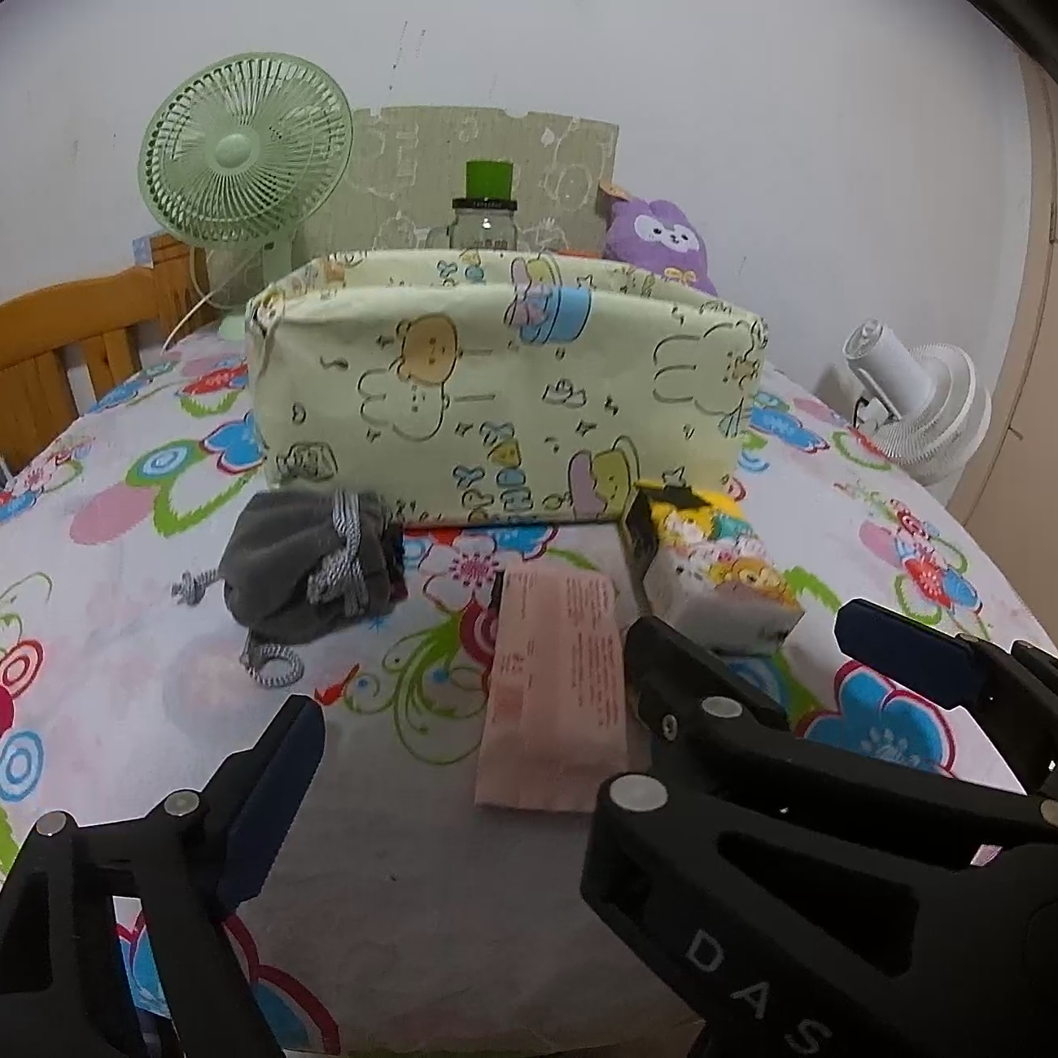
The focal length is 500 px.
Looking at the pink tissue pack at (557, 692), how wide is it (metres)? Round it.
0.04 metres.
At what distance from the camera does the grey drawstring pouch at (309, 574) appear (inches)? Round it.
6 inches.
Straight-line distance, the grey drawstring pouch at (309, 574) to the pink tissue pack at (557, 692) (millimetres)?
79 millimetres.
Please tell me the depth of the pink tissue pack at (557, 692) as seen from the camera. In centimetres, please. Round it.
14 centimetres.
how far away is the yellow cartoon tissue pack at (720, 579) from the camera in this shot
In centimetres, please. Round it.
15 centimetres.
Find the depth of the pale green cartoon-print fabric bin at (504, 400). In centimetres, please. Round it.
17 centimetres.
